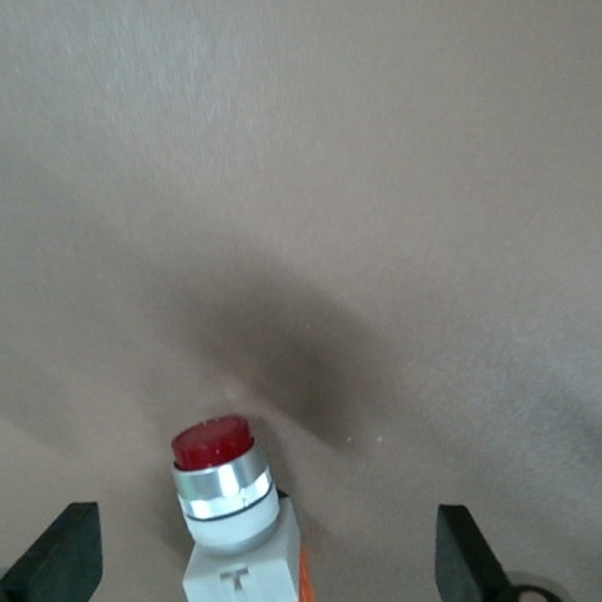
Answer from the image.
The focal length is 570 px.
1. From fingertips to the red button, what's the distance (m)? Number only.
0.032
